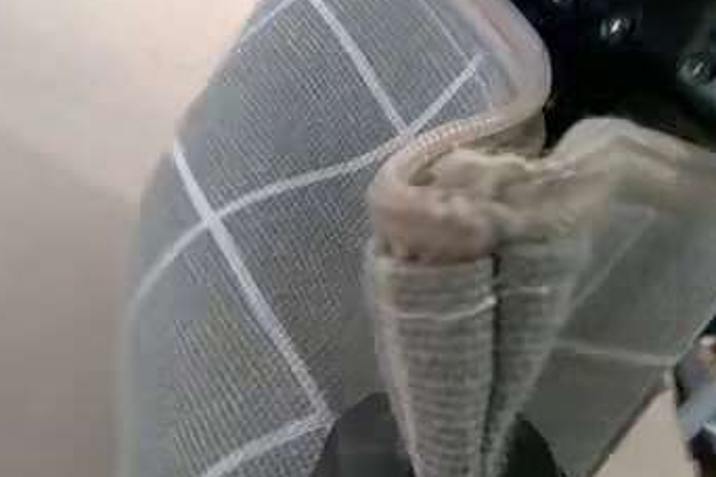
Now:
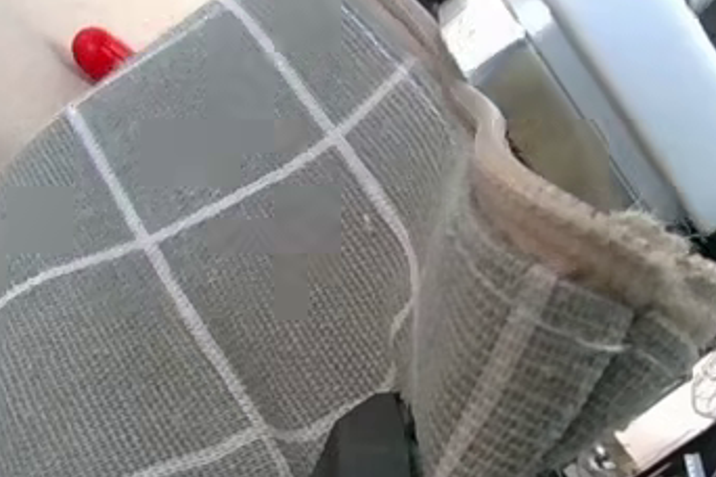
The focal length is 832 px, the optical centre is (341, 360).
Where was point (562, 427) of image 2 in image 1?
on the gripper
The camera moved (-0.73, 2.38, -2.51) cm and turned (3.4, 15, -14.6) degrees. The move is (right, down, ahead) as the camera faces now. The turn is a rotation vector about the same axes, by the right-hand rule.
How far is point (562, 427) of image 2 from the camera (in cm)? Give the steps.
In image 1: it moves with the camera, so can't triangulate
Depth by eye ≈ 6.4 cm
